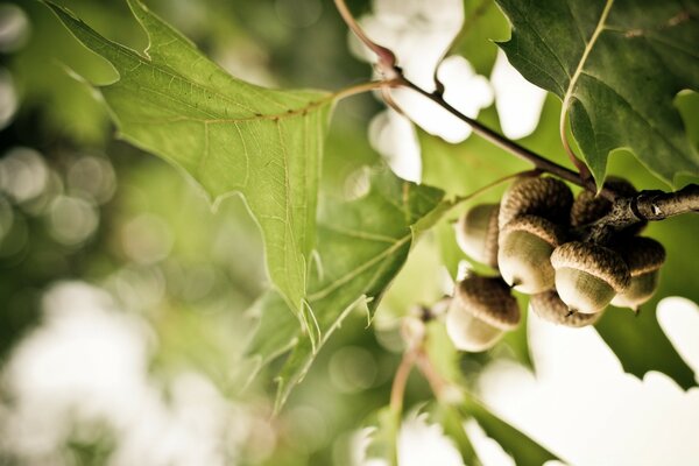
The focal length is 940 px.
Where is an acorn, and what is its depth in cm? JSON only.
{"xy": [588, 275], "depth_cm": 17.4}
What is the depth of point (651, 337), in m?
0.21
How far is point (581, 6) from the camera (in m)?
0.17
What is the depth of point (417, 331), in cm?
26.0
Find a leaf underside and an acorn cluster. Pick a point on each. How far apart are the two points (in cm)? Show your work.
Leaf underside: at (348, 267), depth ≈ 21.7 cm
Acorn cluster: at (546, 261), depth ≈ 18.5 cm
Offset in the image plane ≈ 3.9 cm
Depth offset = 21.7 - 18.5 = 3.2 cm
Distance = √(offset in the image plane² + depth offset²) = √(3.9² + 3.2²) = 5.0 cm
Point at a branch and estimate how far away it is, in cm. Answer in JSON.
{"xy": [508, 142], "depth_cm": 19.4}
